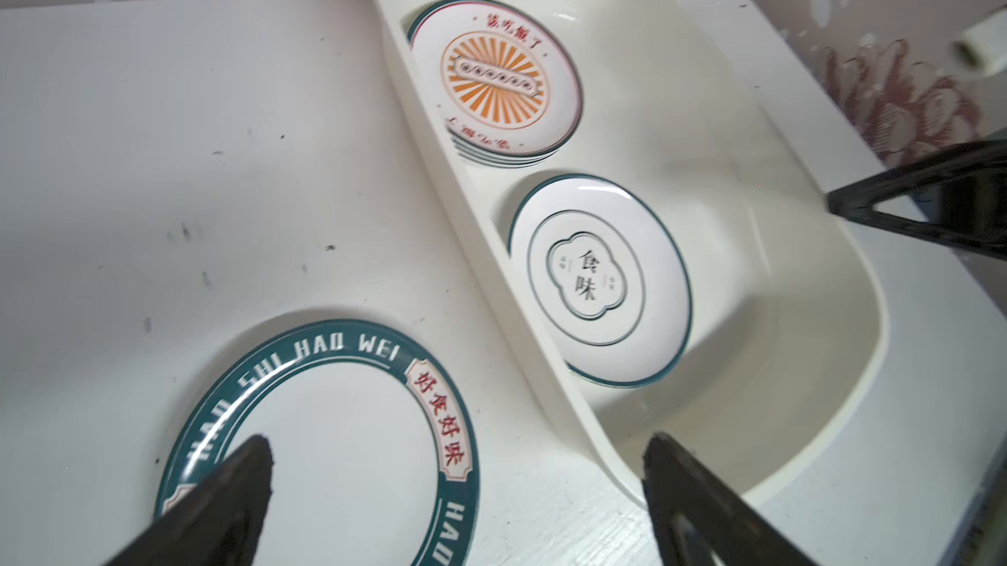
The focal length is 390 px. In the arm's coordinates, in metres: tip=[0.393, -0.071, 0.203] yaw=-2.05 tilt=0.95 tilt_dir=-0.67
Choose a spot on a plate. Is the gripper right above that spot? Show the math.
Plate: pixel (351, 400)
Where the gripper would land: (379, 444)
Offset right in the image ≈ -0.021 m
Offset up in the image ≈ 0.025 m
Image right, in the arm's axes = (cos(yaw), sin(yaw)) = (cos(-2.05), sin(-2.05)) = (-0.461, -0.887)
Image up, in the arm's axes = (-sin(yaw), cos(yaw)) = (0.887, -0.461)
Move = offset right × image right + offset up × image up = -0.021 × (-0.461, -0.887) + 0.025 × (0.887, -0.461) = (0.032, 0.007) m
Target = tip + move = (0.393, -0.071) + (0.032, 0.007) = (0.425, -0.064) m
Distance to move = √(0.032² + 0.007²) = 0.033 m
Lined up (within 0.02 m)? 0.033 ≥ 0.02, so no
